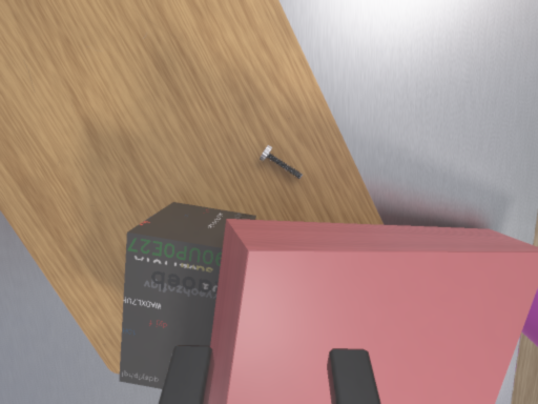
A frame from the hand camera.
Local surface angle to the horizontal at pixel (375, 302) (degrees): 24
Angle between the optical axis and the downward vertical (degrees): 14
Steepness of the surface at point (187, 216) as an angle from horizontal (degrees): 90
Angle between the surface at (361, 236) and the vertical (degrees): 0
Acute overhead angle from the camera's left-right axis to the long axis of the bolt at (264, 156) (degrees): 33
